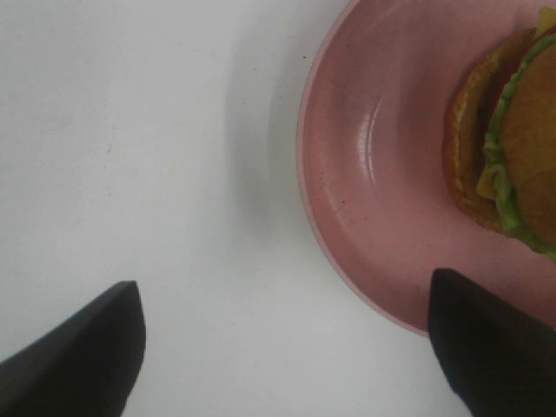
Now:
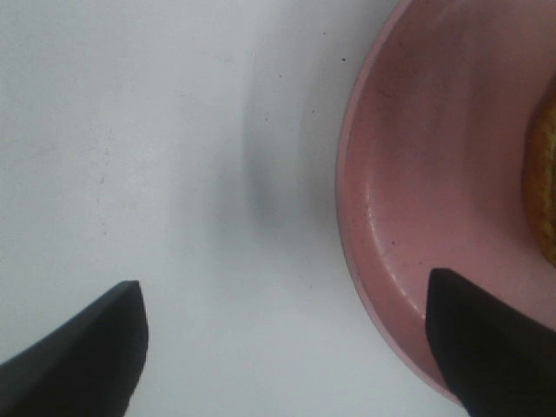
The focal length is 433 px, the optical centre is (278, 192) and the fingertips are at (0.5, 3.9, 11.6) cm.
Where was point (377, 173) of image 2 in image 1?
[329, 146]
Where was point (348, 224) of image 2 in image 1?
[307, 185]
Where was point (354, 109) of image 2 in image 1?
[310, 92]
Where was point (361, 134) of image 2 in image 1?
[316, 113]
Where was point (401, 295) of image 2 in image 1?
[352, 245]
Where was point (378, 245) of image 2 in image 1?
[331, 203]
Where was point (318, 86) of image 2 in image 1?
[284, 77]
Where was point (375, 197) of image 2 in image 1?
[328, 166]
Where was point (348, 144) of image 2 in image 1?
[305, 121]
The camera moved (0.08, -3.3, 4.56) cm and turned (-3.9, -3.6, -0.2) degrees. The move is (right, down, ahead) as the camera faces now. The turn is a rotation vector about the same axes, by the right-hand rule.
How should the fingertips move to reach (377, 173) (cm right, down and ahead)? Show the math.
Same point in image 1: (329, 146)
Lens distortion: small
With the camera's turn undone = (329, 146) rotated by (3.9, 3.6, 0.2) degrees = (358, 116)
Shift in y = 116 - 173 = -57 px
Pixels from centre = 116 - 192 = -76 px
Depth = (focal length * move down - pixels from centre * move ahead) / shift = (433 * (-3.3) - (-76) * 4.56) / (-57) = (-1428.9 - (-346.56)) / (-57) = -1082.34 / (-57) = 19.0 cm
Right of the camera = (x - centre x) * depth / focal length = (377 - 278) * 19.0 / 433 = 4.3 cm
Down from the camera = (y - centre y) * depth / focal length = (173 - 192) * 19.0 / 433 = -0.8 cm
From the fingertips = (right, down, depth) - fingertips = (4.3, -0.8, 19.0) - (0.5, 3.9, 11.6) = (3.8, -4.7, 7.4) cm
If I closed now, would that point be between the fingertips? no
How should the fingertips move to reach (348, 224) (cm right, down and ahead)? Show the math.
Same point in image 1: (307, 185)
Lens distortion: small
With the camera's turn undone = (307, 185) rotated by (3.9, 3.6, 0.2) degrees = (335, 155)
Shift in y = 155 - 224 = -69 px
Pixels from centre = 155 - 192 = -37 px
Depth = (focal length * move down - pixels from centre * move ahead) / shift = (433 * (-3.3) - (-37) * 4.56) / (-69) = (-1428.9 - (-168.72)) / (-69) = -1260.18 / (-69) = 18.3 cm
Right of the camera = (x - centre x) * depth / focal length = (348 - 278) * 18.3 / 433 = 3.0 cm
Down from the camera = (y - centre y) * depth / focal length = (224 - 192) * 18.3 / 433 = 1.4 cm
From the fingertips = (right, down, depth) - fingertips = (3.0, 1.4, 18.3) - (0.5, 3.9, 11.6) = (2.5, -2.5, 6.7) cm
If I closed now, would that point be between the fingertips? no
